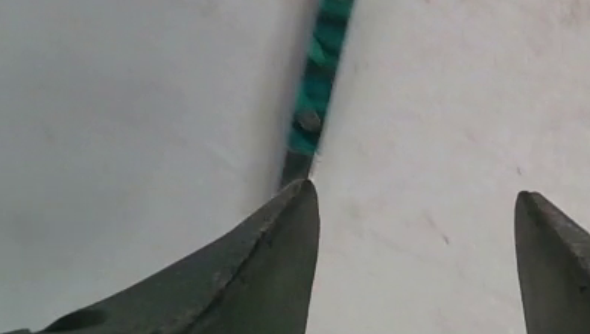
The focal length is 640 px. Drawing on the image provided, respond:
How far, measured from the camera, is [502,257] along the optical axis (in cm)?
24.1

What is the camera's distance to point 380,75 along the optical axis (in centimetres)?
23.1

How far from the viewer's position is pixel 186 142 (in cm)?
24.3

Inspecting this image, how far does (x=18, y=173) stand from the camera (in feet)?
0.826

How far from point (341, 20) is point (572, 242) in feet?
0.458

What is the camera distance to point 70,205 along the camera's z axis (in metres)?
0.252

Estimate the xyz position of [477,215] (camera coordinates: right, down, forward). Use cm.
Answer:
(7.0, 1.9, 23.9)

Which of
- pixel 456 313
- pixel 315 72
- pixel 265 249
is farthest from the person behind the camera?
pixel 456 313

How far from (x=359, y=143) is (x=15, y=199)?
12.5cm

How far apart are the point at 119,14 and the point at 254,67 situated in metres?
0.049

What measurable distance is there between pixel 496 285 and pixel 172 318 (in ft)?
0.622

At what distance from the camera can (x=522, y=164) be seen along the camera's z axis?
23.3cm

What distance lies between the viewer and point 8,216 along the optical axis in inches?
10.05

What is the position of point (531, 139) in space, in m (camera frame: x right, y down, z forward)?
(0.089, -0.010, 0.230)

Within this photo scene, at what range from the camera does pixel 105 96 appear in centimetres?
24.3

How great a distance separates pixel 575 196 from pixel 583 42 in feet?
0.194

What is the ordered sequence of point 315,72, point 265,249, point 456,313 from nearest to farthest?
point 265,249 < point 315,72 < point 456,313

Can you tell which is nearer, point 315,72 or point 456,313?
point 315,72

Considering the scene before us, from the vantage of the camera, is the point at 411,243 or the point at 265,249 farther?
the point at 411,243

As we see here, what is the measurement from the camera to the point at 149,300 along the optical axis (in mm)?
89

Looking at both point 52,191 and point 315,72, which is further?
point 52,191

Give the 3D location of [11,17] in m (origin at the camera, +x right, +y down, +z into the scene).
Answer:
(-0.096, -0.052, 0.240)

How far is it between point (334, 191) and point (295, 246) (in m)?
0.114
